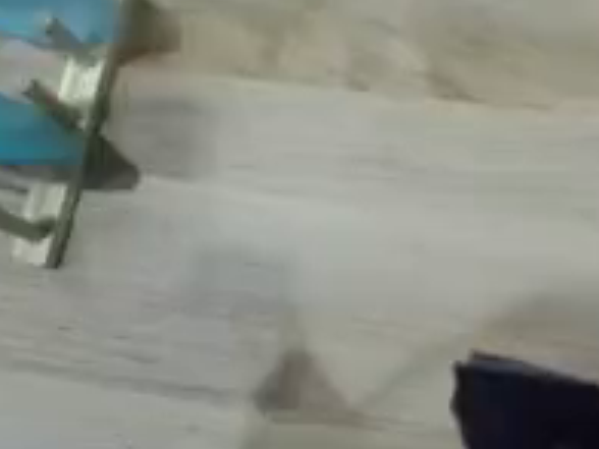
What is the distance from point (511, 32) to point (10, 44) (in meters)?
0.21

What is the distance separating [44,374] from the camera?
464 millimetres

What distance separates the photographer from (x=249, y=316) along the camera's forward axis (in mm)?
460

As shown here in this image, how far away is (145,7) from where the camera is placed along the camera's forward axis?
48.1cm

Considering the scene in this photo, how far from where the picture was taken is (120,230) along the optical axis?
46.9cm

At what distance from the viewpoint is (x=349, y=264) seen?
45.8 cm

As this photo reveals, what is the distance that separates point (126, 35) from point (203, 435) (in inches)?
6.82

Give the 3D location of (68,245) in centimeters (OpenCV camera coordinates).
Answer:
(-9.9, 0.9, 47.0)

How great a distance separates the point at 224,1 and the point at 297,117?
0.195 feet

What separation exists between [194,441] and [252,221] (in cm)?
9.4

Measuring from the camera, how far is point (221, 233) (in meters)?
0.47

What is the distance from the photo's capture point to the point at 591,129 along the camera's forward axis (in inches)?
17.99

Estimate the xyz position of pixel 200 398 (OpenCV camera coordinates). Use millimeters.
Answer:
(-41, 72, 457)

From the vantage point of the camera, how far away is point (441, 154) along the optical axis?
1.513 ft

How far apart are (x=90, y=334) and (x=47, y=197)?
0.06 meters

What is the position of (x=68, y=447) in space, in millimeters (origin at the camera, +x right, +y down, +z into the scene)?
(-97, 94, 459)

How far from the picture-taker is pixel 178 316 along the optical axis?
46.2 centimetres

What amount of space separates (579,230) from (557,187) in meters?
0.02
